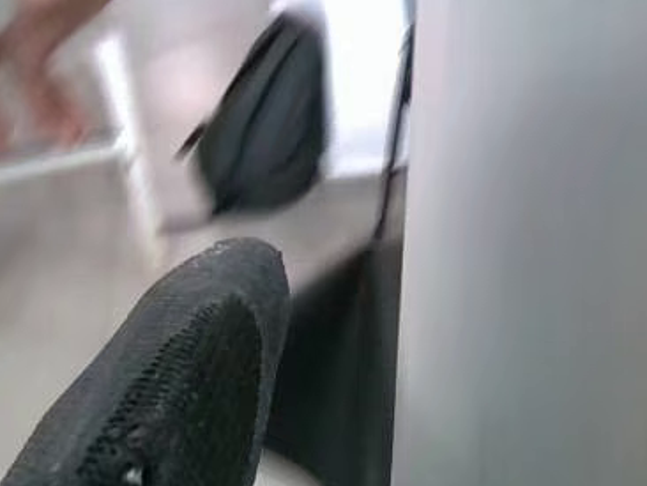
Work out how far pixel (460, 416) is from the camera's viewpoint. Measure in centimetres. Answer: It's 7.7 centimetres away.
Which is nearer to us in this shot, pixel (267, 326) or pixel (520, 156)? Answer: Closer: pixel (520, 156)
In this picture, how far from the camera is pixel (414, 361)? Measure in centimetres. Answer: That's 8.2 centimetres.
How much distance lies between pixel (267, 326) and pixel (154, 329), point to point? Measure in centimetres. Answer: Looks like 1.7 centimetres.
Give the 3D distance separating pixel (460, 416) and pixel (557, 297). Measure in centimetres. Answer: approx 2.1 centimetres
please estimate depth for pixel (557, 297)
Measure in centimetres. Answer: About 6.2 centimetres.
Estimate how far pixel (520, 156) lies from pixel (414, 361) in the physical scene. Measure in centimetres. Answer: Best guess: 3.2 centimetres.
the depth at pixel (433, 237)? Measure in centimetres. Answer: 7.1 centimetres from the camera.
